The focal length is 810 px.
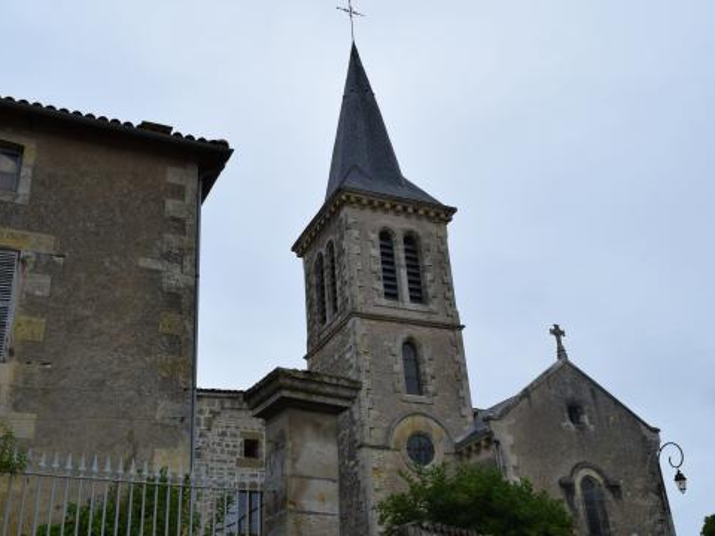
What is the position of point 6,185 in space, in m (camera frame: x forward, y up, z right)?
(8.90, 0.92, -3.91)

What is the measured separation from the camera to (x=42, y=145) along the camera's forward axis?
9204mm

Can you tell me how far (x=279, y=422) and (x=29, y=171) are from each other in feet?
15.9

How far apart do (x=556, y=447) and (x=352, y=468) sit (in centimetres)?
525

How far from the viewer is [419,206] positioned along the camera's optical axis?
86.4 ft

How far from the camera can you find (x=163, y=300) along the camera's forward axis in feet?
28.7

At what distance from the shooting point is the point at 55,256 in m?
8.57

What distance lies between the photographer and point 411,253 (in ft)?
84.8

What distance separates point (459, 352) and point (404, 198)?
17.6 feet

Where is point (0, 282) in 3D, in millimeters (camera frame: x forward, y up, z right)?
(8248, -147, -3691)

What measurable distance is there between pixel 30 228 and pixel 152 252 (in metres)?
1.32

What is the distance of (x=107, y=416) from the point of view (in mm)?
7887

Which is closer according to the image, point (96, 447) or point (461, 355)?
point (96, 447)

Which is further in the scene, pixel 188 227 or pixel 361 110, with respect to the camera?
pixel 361 110

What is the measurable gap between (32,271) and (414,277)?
1778 cm

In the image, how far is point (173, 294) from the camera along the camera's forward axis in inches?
348

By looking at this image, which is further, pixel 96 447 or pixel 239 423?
pixel 239 423

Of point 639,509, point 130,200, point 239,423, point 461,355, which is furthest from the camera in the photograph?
point 461,355

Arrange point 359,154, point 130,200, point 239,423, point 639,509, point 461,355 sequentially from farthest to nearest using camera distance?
point 359,154, point 461,355, point 639,509, point 239,423, point 130,200

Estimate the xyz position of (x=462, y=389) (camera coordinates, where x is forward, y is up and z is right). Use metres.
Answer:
(23.30, -3.47, 2.99)

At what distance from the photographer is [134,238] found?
9.02 meters

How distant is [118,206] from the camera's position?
361 inches

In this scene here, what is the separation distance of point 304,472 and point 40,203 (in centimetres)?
488
